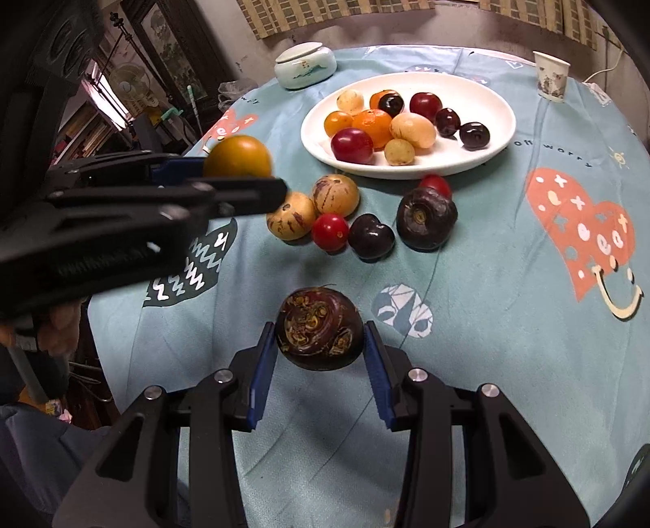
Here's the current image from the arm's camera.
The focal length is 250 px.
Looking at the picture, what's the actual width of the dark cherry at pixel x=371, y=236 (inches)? approximately 1.4 inches
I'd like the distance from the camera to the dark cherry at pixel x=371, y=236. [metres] approximately 0.176 metres
